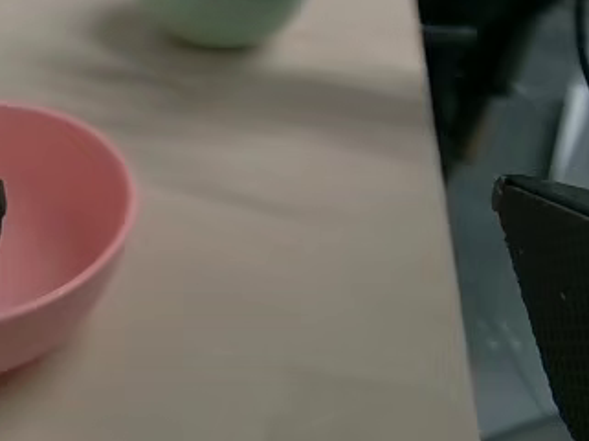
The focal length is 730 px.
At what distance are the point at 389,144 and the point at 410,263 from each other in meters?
0.091

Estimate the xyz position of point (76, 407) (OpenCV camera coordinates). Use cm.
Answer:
(-7.4, 6.3, 24.5)

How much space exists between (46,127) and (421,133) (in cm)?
21.6

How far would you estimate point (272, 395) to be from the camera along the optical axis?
26.7 centimetres

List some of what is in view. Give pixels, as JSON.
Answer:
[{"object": "green bowl", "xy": [213, 15]}]

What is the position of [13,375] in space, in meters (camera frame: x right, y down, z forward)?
(-0.098, 0.055, 0.248)

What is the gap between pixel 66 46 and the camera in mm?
445

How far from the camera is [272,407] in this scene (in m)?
0.264

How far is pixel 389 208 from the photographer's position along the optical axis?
0.362 metres

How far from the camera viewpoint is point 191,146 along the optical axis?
1.233 ft

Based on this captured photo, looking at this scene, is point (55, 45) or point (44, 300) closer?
point (44, 300)

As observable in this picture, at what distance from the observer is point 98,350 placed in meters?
0.264

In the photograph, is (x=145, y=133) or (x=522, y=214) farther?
(x=145, y=133)

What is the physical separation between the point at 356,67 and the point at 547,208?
0.389 metres

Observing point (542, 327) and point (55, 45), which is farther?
point (55, 45)

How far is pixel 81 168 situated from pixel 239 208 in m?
0.088

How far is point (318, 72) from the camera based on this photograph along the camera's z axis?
45.9 centimetres

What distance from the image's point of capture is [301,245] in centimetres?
33.2
